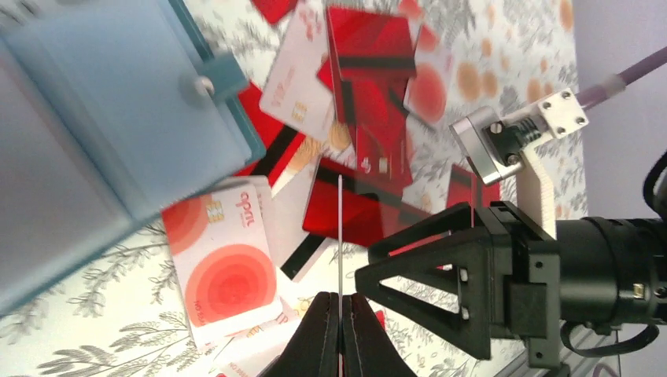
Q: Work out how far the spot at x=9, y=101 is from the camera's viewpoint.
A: 13.3 centimeters
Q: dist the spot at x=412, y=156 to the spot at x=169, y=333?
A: 22.2 centimeters
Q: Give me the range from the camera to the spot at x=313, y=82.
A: 23.9 centimeters
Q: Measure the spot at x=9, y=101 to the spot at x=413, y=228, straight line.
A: 21.9 centimeters
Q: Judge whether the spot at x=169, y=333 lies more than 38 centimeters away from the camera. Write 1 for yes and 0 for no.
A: 0
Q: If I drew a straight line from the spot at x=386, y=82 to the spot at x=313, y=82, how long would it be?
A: 7.1 centimeters
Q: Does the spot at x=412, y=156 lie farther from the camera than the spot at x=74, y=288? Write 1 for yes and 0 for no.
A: 1
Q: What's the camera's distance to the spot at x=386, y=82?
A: 27.8 centimeters
